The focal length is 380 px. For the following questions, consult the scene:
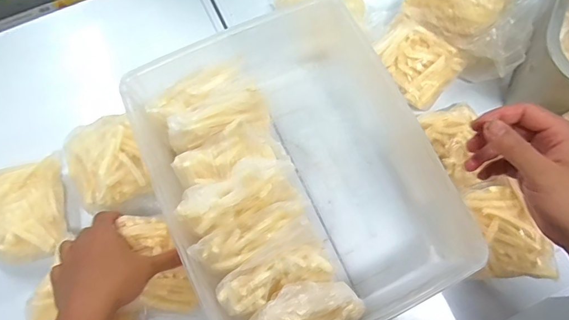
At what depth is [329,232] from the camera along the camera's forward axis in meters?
0.508

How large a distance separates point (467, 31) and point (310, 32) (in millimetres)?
207

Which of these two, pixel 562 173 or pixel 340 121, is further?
pixel 340 121

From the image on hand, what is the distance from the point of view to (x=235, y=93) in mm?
451

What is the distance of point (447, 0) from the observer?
0.515 meters

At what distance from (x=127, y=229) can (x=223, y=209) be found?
0.128m

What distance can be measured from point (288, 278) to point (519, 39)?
418mm

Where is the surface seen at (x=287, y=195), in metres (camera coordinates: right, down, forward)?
(0.004, 0.042, 0.447)

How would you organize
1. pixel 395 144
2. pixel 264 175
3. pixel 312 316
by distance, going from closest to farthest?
pixel 312 316 < pixel 264 175 < pixel 395 144

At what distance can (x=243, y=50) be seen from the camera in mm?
541

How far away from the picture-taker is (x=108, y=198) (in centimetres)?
49.6

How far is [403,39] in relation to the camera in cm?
54.9

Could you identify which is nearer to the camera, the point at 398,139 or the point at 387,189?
the point at 398,139

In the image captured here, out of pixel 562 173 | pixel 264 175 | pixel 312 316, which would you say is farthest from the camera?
pixel 264 175

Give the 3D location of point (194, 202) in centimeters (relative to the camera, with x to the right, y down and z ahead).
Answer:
(-9.7, 4.7, 41.7)

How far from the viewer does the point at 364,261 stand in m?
0.496

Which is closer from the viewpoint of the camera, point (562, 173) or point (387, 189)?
point (562, 173)

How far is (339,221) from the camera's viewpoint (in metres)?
0.510

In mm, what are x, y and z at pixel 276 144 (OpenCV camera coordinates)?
(-10, -19, 499)

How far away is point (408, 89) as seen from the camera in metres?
0.537

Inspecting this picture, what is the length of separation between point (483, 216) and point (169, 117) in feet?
1.285

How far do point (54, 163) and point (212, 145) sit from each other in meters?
0.232

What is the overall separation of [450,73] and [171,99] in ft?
1.226
